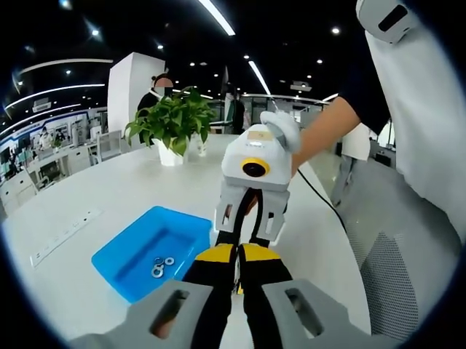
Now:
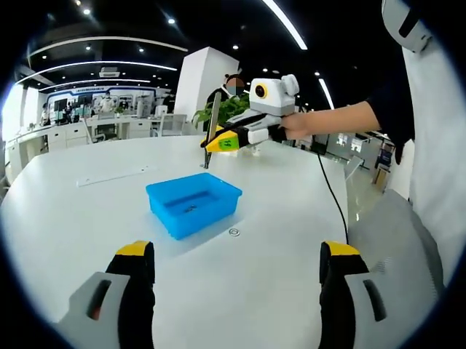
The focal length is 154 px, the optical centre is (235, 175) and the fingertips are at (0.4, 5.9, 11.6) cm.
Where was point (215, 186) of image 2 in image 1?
[174, 221]
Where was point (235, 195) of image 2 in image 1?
[205, 229]
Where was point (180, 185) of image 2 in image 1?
[129, 237]
